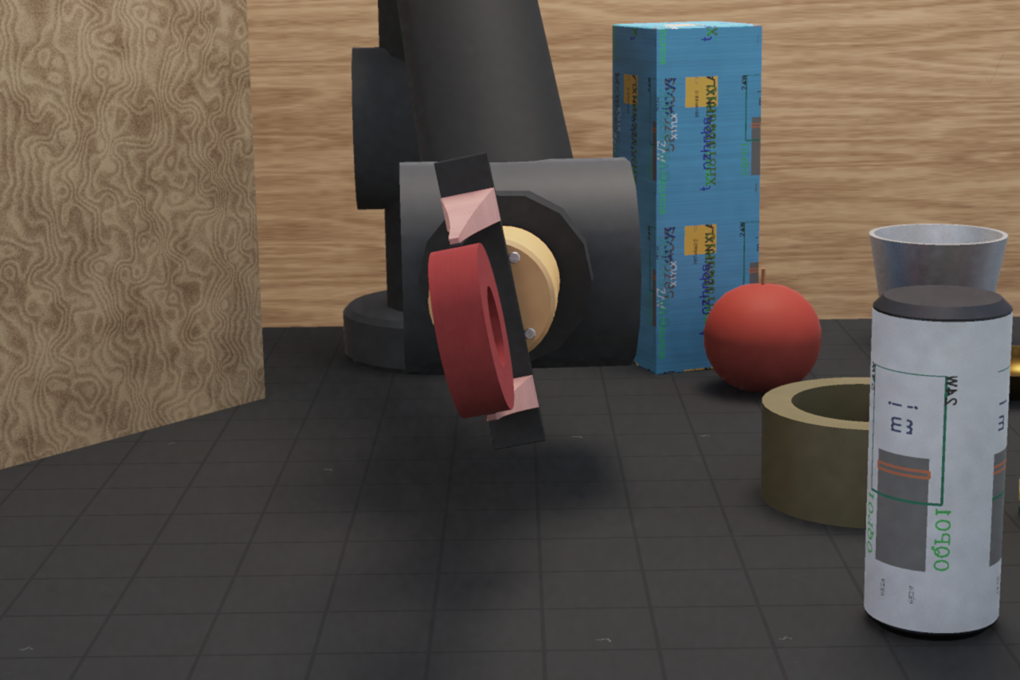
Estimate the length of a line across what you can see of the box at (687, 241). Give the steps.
Actual span ≈ 22.3 cm
Edge pixels: (687, 22), (687, 371)
Span in pixels = 371 - 22 = 349 px
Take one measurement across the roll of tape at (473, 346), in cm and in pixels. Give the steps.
Actual span ≈ 6.4 cm
Edge pixels: (454, 248), (487, 413)
Span in pixels = sqrt((487 - 454)^2 + (413 - 248)^2) = 168 px
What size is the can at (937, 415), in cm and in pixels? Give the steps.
Actual span ≈ 13.9 cm
Edge pixels: (927, 639), (943, 285)
Span in pixels = sqrt((943 - 927)^2 + (639 - 285)^2) = 354 px
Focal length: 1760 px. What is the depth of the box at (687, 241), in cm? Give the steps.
Depth = focal length * actual span / span in pixels = 1760 * 22.3 / 349 = 112.5 cm
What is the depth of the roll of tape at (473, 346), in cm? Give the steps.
Depth = focal length * actual span / span in pixels = 1760 * 6.4 / 168 = 67.0 cm
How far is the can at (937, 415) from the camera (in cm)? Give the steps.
Depth = focal length * actual span / span in pixels = 1760 * 13.9 / 354 = 69.1 cm
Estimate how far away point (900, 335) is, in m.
0.670
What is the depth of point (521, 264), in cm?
76.6
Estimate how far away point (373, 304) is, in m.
1.199
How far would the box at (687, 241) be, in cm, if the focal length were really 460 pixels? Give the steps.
Depth = focal length * actual span / span in pixels = 460 * 22.3 / 349 = 29.4 cm
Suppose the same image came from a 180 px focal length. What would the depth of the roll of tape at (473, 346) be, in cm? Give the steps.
Depth = focal length * actual span / span in pixels = 180 * 6.4 / 168 = 6.9 cm
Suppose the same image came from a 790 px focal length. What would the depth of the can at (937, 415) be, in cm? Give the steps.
Depth = focal length * actual span / span in pixels = 790 * 13.9 / 354 = 31.0 cm
